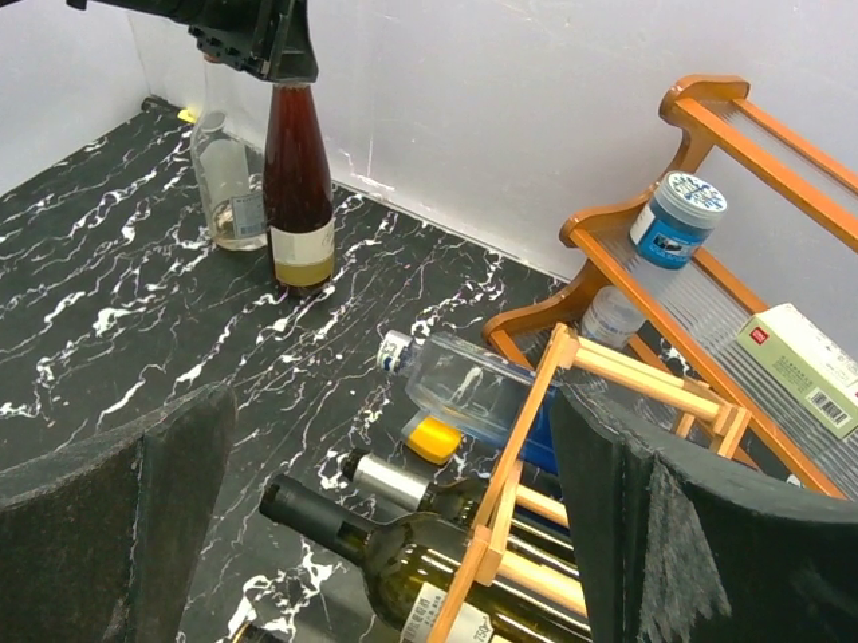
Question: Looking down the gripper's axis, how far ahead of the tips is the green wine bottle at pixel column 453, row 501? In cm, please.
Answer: Approximately 10 cm.

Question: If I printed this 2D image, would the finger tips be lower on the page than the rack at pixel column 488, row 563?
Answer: No.

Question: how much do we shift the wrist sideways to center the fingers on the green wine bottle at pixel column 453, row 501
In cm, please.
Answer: Right 3 cm.

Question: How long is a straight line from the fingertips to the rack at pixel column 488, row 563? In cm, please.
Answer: Approximately 18 cm.

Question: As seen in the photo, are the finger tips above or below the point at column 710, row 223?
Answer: Below.

